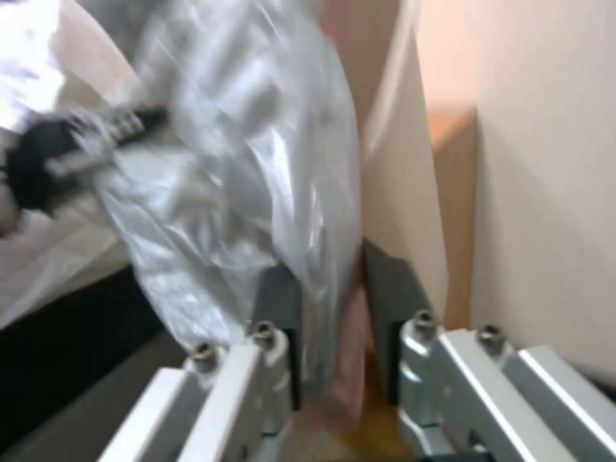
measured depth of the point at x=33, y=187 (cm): 21.3
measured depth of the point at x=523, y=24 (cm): 52.3
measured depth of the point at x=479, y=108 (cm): 59.4
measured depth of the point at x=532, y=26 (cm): 51.7
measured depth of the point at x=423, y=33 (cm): 61.1
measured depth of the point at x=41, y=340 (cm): 43.1
